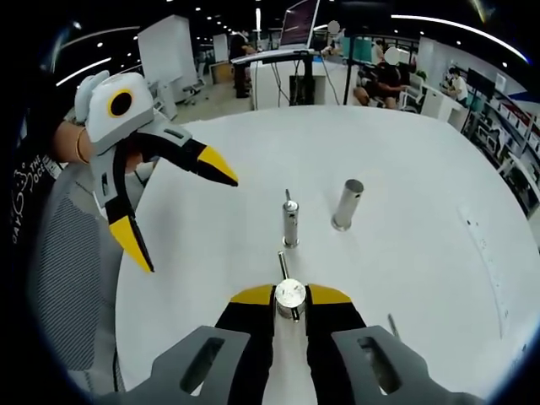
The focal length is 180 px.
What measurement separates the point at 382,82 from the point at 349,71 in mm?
660

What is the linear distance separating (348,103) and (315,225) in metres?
2.017

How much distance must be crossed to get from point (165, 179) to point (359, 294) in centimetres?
36.0

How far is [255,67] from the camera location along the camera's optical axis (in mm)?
1415

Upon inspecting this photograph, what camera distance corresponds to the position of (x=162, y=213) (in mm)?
236

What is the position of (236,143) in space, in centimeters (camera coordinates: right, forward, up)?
(-9.1, 34.4, 13.0)

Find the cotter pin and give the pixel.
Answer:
(282, 264)

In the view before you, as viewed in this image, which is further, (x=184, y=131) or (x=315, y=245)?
(x=315, y=245)

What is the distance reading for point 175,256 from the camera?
0.622 ft

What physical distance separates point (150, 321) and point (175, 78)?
364.6 cm

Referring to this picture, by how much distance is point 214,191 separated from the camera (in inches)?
10.19

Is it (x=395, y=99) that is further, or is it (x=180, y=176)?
(x=395, y=99)

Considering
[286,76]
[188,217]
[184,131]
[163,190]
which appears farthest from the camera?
[286,76]

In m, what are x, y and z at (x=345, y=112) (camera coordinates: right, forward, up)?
(0.185, 0.441, 0.270)

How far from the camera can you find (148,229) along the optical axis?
217 mm

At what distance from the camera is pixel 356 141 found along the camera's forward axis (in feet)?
1.102

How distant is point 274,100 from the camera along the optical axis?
5.498ft

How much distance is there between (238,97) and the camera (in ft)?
9.947
